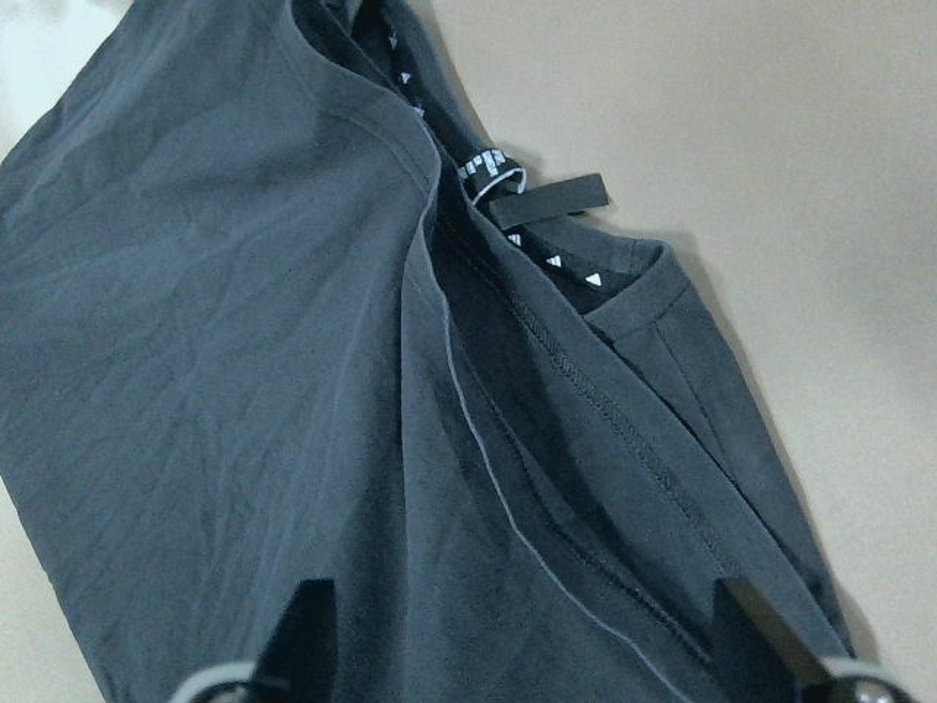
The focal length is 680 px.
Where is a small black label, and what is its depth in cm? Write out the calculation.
Position in the image: (545, 198)
Opposite edges: (490, 216), (605, 189)
Apparent span = sqrt((605 - 490)^2 + (216 - 189)^2) = 118 px
True span: about 4.9 cm
Distance = focal length * true span / apparent span = 680 * 4.9 / 118 = 28.2 cm
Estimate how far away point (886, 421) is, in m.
0.237
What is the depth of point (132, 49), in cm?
40.3
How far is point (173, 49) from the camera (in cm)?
38.7
